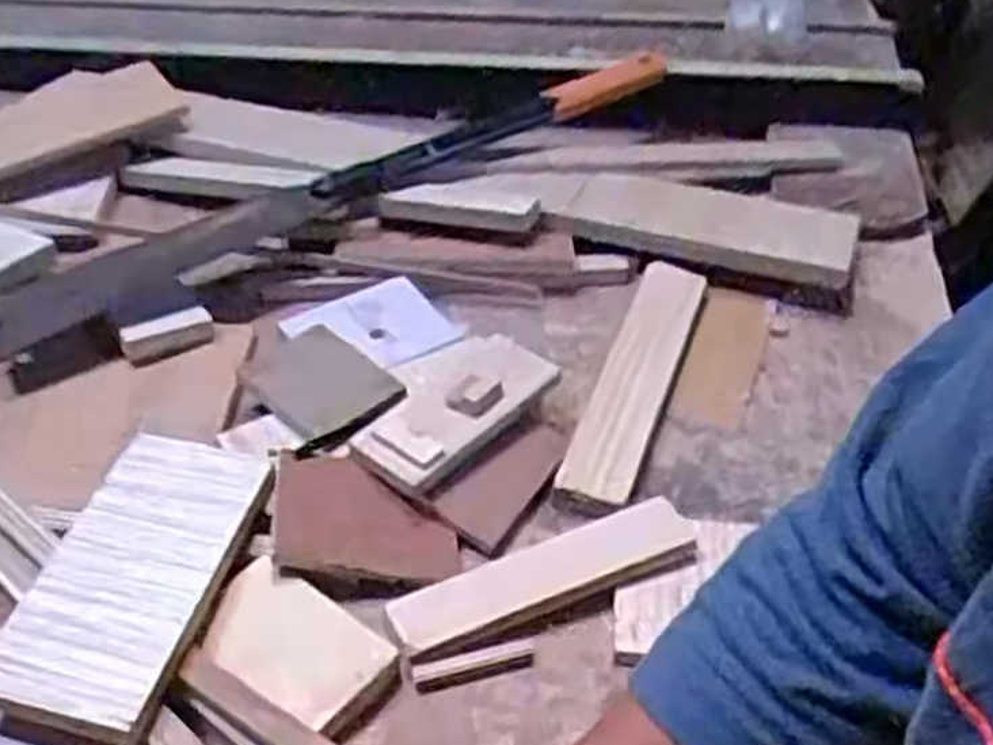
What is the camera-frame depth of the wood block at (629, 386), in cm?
69.2
